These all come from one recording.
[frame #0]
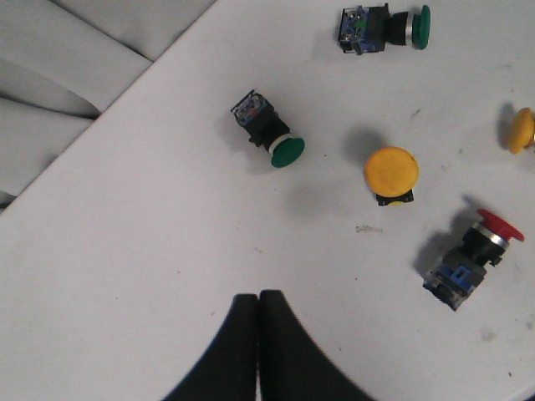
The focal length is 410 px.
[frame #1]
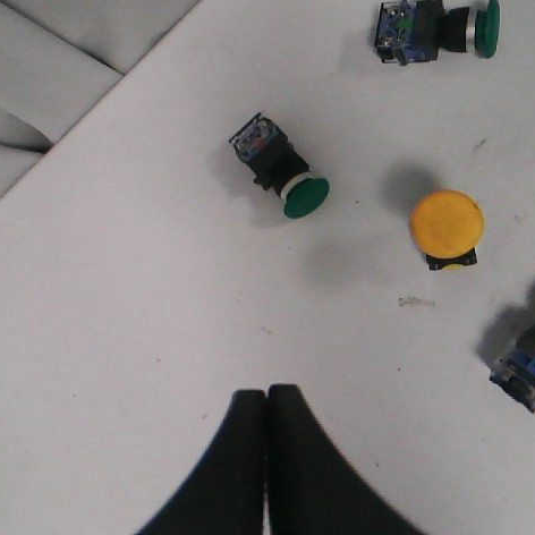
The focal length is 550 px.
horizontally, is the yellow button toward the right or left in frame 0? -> Right
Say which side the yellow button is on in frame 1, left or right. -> Right
